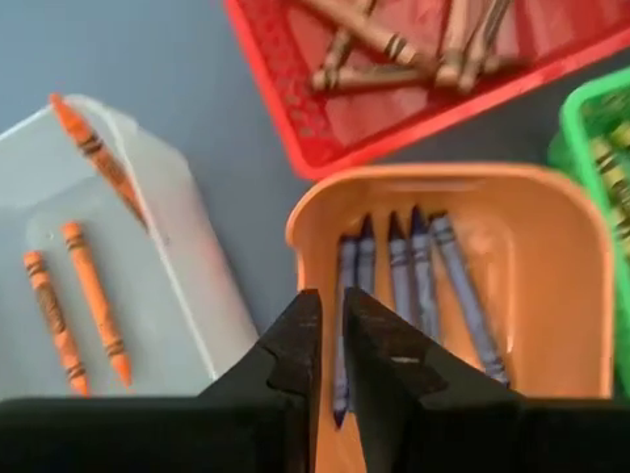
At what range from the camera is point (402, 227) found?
0.645ft

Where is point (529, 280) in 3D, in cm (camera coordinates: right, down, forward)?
(8.9, 1.8, 18.2)

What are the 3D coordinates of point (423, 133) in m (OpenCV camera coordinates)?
(0.035, -0.033, 0.141)

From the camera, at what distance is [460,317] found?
7.75 inches

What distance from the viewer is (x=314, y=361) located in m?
0.068

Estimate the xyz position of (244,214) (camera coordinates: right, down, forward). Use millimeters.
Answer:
(-36, -11, 215)

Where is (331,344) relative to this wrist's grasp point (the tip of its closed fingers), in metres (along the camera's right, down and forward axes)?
(0.002, 0.031, 0.089)

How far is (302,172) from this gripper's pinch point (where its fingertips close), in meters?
0.057

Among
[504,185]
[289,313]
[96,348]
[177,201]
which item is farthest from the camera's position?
[96,348]

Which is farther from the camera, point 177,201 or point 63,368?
point 63,368

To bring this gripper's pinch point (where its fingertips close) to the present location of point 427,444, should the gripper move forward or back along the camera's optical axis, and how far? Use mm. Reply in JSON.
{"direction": "back", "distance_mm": 48}

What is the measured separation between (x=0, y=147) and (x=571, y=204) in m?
0.207

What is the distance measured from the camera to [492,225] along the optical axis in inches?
7.47

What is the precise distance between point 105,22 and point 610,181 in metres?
0.249

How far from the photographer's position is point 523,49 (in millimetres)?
184

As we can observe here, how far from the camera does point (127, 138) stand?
0.517 ft

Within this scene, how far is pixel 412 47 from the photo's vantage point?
6.87 inches

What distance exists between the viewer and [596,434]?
0.120ft

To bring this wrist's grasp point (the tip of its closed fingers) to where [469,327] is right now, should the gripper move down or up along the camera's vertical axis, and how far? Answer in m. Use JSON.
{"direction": "down", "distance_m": 0.022}

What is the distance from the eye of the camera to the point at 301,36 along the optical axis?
198 millimetres

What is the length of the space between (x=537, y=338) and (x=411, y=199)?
75 millimetres

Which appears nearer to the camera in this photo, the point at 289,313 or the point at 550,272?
the point at 289,313

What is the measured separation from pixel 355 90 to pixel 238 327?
118 millimetres

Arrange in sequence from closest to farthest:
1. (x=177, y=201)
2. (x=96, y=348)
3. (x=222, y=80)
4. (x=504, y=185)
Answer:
(x=504, y=185) → (x=177, y=201) → (x=222, y=80) → (x=96, y=348)

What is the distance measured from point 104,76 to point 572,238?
227 mm

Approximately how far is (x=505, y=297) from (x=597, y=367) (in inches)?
2.22
